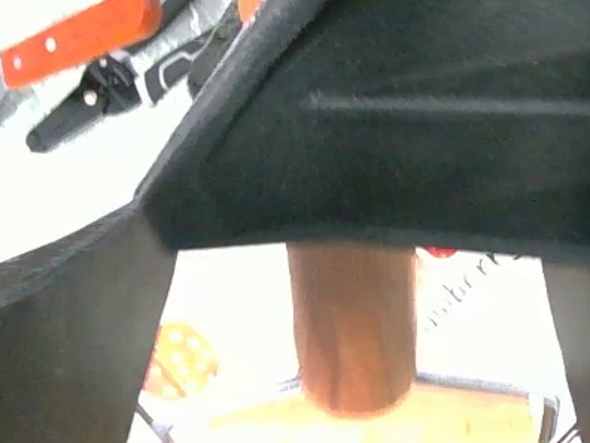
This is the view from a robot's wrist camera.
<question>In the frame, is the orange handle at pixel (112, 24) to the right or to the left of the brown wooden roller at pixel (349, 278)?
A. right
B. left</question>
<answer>B.</answer>
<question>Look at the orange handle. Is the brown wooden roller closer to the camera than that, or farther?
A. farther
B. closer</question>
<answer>B.</answer>
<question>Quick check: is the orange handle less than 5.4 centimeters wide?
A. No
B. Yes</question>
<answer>B.</answer>
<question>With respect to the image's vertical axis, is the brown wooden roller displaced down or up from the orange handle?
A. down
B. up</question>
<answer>A.</answer>
